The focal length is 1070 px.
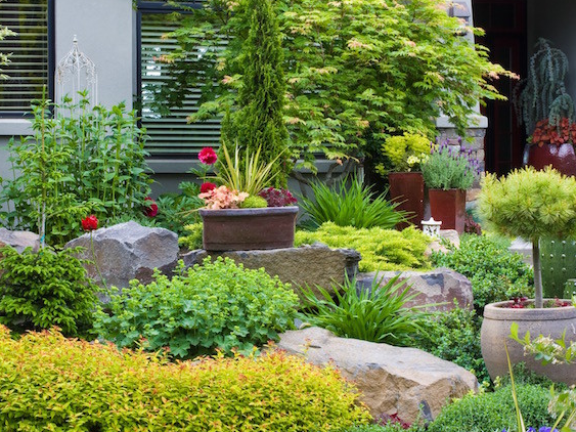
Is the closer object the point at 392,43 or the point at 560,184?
the point at 560,184

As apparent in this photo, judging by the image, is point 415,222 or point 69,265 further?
point 415,222

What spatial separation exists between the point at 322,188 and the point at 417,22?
246 cm

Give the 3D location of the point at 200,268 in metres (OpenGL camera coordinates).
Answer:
(-0.61, -0.36, -7.37)

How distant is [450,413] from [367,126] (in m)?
5.48

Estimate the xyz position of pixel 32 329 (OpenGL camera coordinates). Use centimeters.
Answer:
(-176, -78, -735)

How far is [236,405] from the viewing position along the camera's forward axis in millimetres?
5635

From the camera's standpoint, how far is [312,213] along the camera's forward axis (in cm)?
1018

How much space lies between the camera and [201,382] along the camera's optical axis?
5.68 meters

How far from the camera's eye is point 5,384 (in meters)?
5.74

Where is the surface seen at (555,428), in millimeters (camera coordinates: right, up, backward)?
(961, -764, -3829)

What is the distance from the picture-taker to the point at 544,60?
48.4ft

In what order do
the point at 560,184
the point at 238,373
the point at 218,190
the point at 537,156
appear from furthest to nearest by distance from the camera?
the point at 537,156, the point at 218,190, the point at 560,184, the point at 238,373

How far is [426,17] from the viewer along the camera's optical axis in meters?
11.5

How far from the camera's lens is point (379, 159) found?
1141 cm

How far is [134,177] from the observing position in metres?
10.1

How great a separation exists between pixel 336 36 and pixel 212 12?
56.5 inches

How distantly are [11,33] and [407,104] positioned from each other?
13.7 feet

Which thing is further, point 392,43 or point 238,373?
point 392,43

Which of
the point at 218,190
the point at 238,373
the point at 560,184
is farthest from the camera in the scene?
the point at 218,190

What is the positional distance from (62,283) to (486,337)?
281cm

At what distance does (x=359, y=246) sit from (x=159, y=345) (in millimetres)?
2716

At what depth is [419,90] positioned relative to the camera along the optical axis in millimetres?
11435
